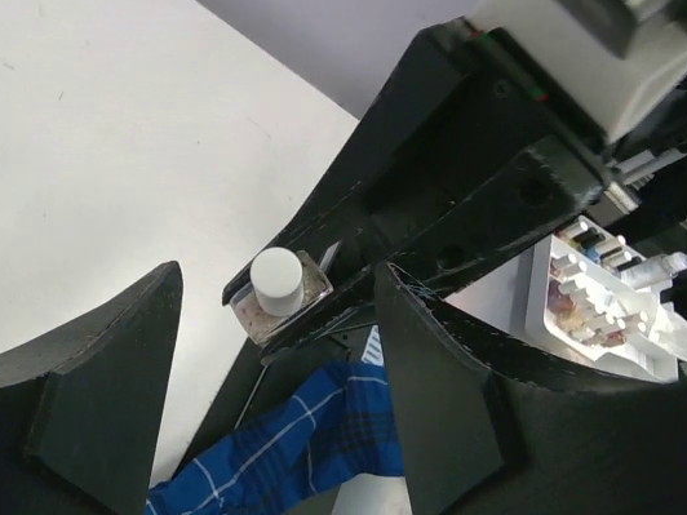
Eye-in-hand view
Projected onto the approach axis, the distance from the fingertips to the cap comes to 0.011 m.
